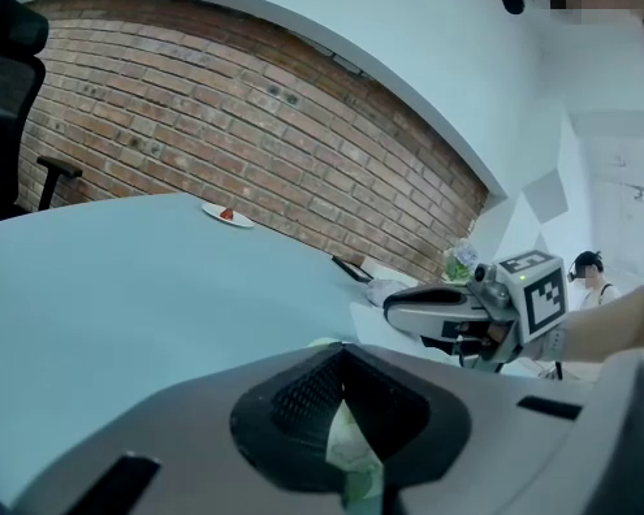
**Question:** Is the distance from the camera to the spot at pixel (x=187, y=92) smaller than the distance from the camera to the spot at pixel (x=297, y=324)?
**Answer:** No

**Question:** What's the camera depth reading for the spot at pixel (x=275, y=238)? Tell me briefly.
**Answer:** Depth: 59.5 centimeters.

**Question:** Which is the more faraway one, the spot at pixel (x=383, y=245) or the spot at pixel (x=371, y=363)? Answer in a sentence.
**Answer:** The spot at pixel (x=383, y=245) is the more distant one.

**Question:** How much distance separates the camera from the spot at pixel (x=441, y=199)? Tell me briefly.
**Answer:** 79.7 centimeters from the camera.

